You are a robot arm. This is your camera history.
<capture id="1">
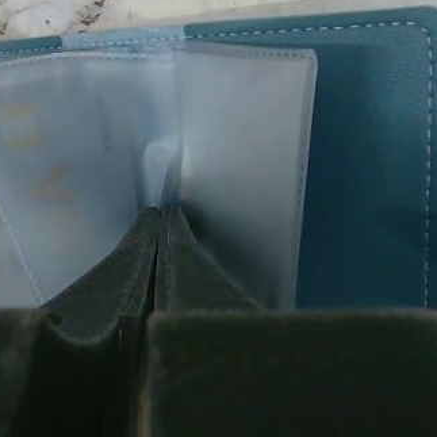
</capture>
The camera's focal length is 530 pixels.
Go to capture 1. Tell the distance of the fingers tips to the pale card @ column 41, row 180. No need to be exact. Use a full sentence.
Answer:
The distance separating the pale card @ column 41, row 180 from the fingertips is 4 centimeters.
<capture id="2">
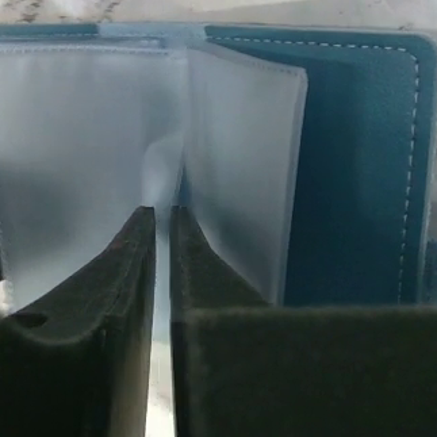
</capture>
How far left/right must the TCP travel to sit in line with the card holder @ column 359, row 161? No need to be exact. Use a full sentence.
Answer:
Relative to the jaws, the side-to-side position of the card holder @ column 359, row 161 is 4 centimeters right.
